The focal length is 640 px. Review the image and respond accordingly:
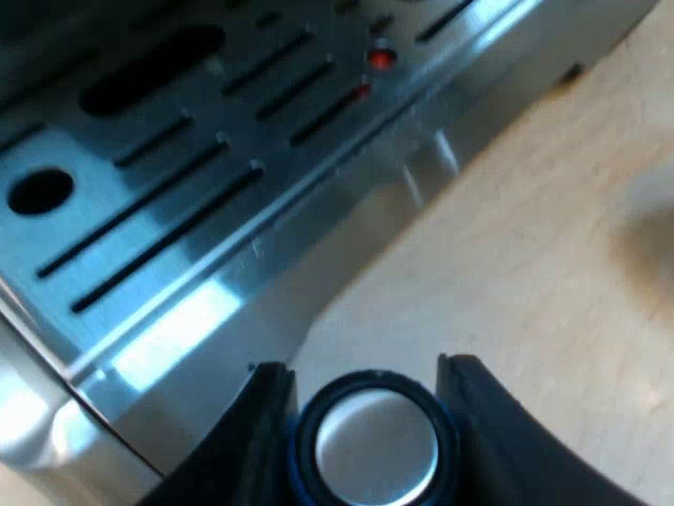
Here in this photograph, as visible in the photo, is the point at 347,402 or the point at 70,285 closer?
the point at 347,402

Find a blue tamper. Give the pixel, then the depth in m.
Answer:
(374, 449), 0.093 m

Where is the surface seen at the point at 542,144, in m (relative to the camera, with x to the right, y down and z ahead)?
(0.083, -0.052, 0.270)

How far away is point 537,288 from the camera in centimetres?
23.4

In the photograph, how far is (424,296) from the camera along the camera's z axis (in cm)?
23.2

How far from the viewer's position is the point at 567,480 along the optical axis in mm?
76

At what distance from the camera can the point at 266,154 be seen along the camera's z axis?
0.636 feet

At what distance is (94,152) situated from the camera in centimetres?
19.4

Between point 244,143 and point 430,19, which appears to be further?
point 430,19

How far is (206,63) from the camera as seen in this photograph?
0.707ft

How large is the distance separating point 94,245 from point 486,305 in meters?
0.133

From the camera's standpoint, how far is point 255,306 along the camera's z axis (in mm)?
176

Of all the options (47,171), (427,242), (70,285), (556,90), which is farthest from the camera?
(556,90)

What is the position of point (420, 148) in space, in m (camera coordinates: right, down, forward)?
(0.024, -0.039, 0.205)

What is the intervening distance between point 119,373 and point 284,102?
99 millimetres

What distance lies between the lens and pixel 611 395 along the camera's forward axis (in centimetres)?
21.3

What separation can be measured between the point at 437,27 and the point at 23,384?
17.1 cm

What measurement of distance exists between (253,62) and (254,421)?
15.4 cm
